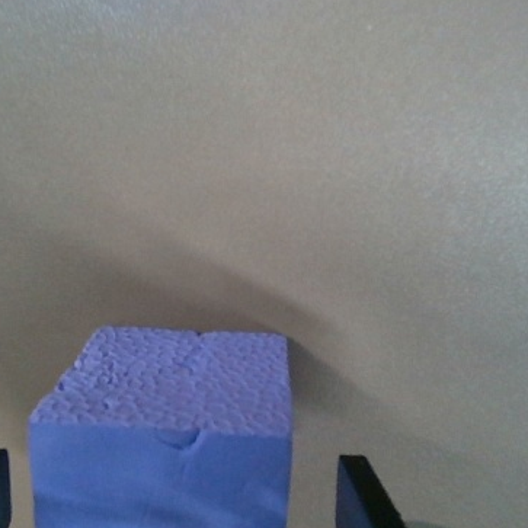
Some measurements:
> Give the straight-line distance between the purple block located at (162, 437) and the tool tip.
roughly 0.048 metres
